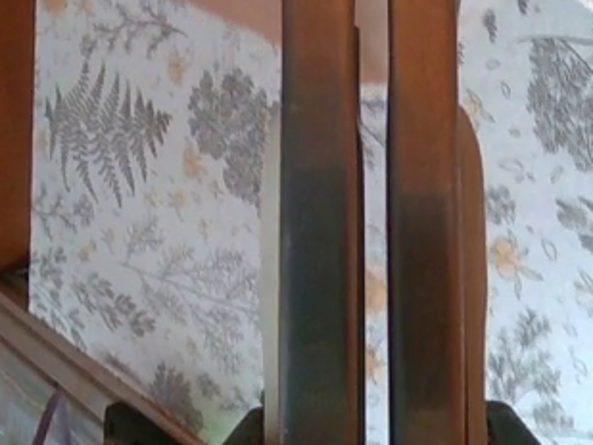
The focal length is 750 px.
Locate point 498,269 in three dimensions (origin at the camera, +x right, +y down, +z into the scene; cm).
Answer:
(8.8, 2.0, 32.2)

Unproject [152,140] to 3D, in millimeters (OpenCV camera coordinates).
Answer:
(-92, -53, 491)

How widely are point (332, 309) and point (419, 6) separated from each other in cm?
3.4

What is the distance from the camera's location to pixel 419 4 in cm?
8.0

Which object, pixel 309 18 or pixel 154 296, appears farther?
pixel 154 296

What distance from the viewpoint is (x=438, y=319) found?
0.077m

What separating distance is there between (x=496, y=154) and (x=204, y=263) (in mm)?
217

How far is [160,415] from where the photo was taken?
1.737ft

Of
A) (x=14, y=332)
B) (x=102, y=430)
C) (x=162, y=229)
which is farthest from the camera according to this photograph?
(x=14, y=332)

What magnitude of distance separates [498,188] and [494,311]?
0.180 ft

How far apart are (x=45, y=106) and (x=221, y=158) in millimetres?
207

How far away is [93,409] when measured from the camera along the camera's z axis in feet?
1.926

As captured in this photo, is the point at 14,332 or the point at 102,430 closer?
the point at 102,430

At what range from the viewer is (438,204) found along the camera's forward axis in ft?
0.256

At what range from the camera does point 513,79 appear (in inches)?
11.93

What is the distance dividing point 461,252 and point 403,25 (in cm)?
2.5

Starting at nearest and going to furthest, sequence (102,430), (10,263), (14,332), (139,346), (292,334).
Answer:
(292,334)
(139,346)
(102,430)
(14,332)
(10,263)

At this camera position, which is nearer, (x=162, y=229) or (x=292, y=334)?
(x=292, y=334)

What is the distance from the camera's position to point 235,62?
424mm

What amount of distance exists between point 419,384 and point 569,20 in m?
0.245

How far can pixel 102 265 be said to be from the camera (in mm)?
555

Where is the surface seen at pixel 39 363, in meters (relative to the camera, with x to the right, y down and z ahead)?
(-0.211, 0.116, 0.641)

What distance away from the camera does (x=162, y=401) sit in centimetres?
52.8
